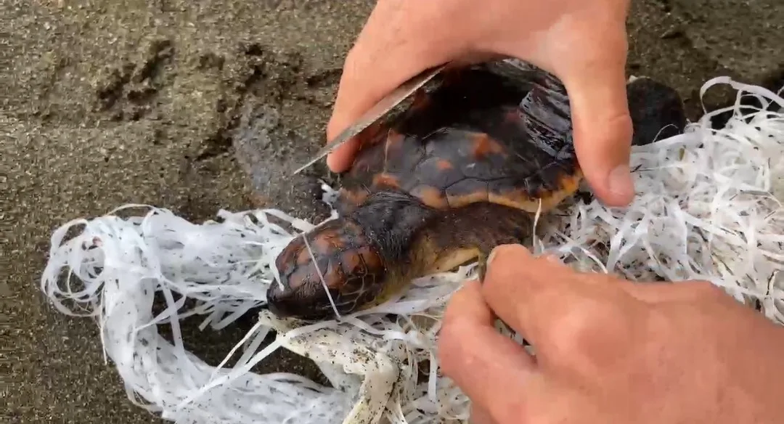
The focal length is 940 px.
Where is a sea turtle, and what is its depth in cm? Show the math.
Position in the image: (449, 186)
Edge pixels: (267, 296), (653, 80)
Size in the image = √((653 − 267)² + (296 − 80)²) = 442 px
Physical size ≈ 19.0 cm
Depth = focal length × physical size / size in the image = 940 × 19.0 / 442 = 40.4 cm
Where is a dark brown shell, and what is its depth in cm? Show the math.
Position in the image: (474, 145)
Edge pixels: (345, 176), (570, 128)
Size in the image = √((570 − 345)² + (176 − 128)²) = 230 px
Physical size ≈ 10.1 cm
Depth = focal length × physical size / size in the image = 940 × 10.1 / 230 = 41.3 cm
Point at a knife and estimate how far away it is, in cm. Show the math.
Position in the image: (375, 112)
Edge pixels: (294, 173), (444, 65)
Size in the image = √((444 − 294)² + (173 − 65)²) = 185 px
Physical size ≈ 7.5 cm
Depth = focal length × physical size / size in the image = 940 × 7.5 / 185 = 38.1 cm
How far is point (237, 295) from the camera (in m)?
0.405
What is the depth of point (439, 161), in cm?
40.2
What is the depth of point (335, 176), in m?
0.443
